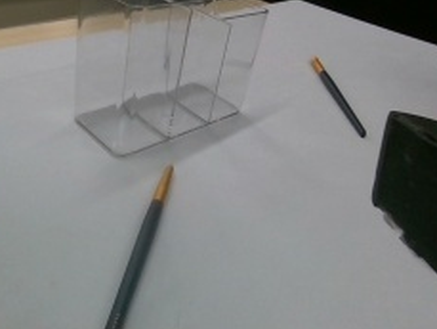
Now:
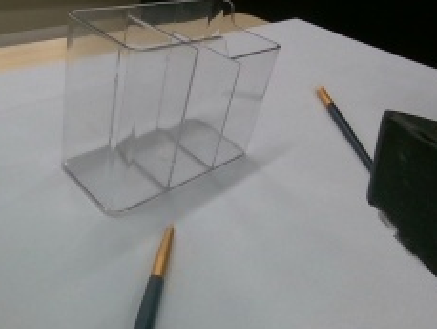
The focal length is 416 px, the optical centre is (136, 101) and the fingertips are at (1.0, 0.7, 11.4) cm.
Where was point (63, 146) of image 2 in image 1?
[75, 103]
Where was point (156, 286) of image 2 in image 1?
[156, 208]
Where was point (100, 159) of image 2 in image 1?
[108, 113]
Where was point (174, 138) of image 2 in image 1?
[173, 93]
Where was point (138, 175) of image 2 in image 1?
[142, 127]
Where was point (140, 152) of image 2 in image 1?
[142, 102]
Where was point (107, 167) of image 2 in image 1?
[115, 119]
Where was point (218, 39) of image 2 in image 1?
[210, 3]
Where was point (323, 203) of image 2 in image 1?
[309, 153]
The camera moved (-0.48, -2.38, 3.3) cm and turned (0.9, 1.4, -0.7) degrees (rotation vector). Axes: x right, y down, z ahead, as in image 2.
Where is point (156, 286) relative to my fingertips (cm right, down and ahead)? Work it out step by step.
In image 1: (156, 208)
Lens distortion: small
Without the rotation = (156, 208) rotated by (-0.9, -1.4, 0.7) degrees = (145, 215)
Shift in y = 215 - 286 = -71 px
Pixels from centre = 215 - 101 = 114 px
Depth = (focal length · move down - pixels from centre · move ahead) / shift = (416 · (-2.38) - 114 · 3.3) / (-71) = (-990.08 - 376.2) / (-71) = -1366.28 / (-71) = 19.2 cm
Right of the camera = (x - centre x) · depth / focal length = (156 - 136) · 19.2 / 416 = 0.9 cm
Down from the camera = (y - centre y) · depth / focal length = (286 - 101) · 19.2 / 416 = 8.5 cm
From the fingertips = (right, down, depth) - fingertips = (0.9, 8.5, 19.2) - (1.0, 0.7, 11.4) = (-0.1, 7.8, 7.8) cm
Between the fingers? no
